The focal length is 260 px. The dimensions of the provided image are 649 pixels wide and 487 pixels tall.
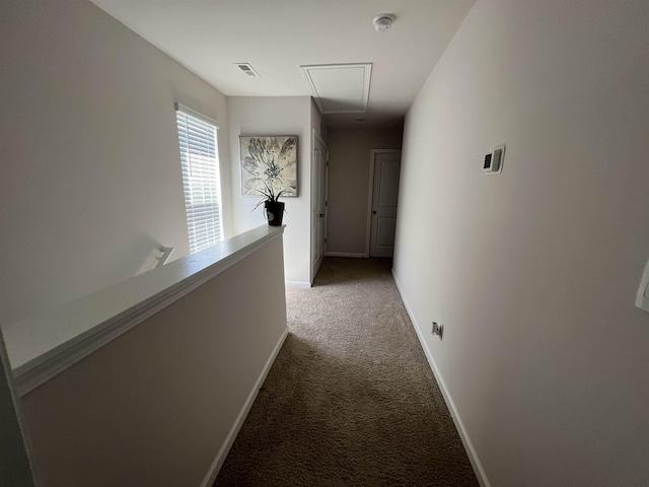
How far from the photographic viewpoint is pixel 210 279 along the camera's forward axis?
1.13 meters

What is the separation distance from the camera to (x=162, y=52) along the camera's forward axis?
2119 millimetres

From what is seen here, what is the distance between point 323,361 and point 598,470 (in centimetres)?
160

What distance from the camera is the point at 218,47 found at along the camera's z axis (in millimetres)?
2031

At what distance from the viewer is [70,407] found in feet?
1.86

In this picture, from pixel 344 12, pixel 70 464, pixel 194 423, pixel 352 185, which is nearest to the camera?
pixel 70 464

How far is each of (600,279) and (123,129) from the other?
2528mm

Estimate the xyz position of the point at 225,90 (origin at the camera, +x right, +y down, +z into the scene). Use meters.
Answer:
(-1.14, -1.77, 3.00)

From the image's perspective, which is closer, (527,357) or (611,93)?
(611,93)

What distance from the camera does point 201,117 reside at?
2.64 metres

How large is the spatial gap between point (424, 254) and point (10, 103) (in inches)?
107

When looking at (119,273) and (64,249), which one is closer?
(64,249)

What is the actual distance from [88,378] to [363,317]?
7.86ft

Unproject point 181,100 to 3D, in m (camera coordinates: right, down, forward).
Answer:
(-1.31, -1.30, 2.36)

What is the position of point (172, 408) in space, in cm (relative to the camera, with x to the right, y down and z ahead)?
(-53, 58, 91)

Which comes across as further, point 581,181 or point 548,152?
point 548,152

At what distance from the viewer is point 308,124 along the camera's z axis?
315cm

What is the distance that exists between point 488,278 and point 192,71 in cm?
301

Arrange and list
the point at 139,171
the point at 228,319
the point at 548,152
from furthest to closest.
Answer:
the point at 139,171
the point at 228,319
the point at 548,152

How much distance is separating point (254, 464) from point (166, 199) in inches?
80.2

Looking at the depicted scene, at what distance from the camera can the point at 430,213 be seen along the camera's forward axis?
2.21 m

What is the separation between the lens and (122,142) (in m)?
1.78

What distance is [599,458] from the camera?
0.64 m
